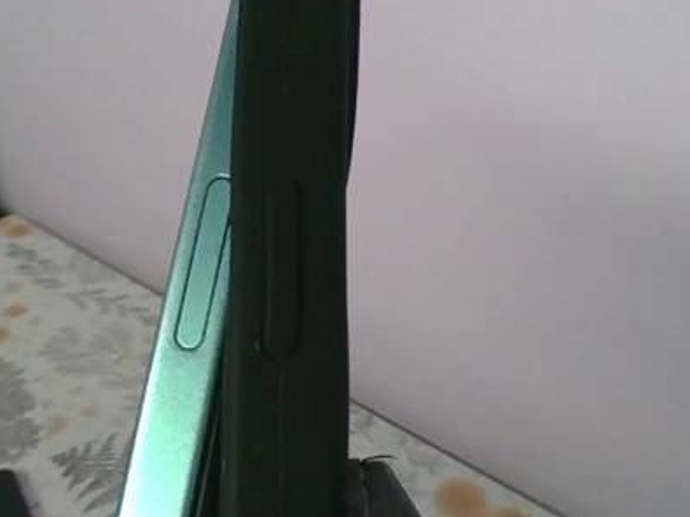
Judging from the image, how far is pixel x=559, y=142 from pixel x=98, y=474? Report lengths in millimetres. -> 422mm
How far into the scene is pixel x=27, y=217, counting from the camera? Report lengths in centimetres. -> 86.9cm
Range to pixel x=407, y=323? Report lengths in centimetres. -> 57.8cm
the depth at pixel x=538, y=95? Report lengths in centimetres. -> 42.6cm
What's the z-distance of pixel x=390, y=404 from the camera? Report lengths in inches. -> 25.1in
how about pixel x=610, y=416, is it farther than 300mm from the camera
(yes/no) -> Yes
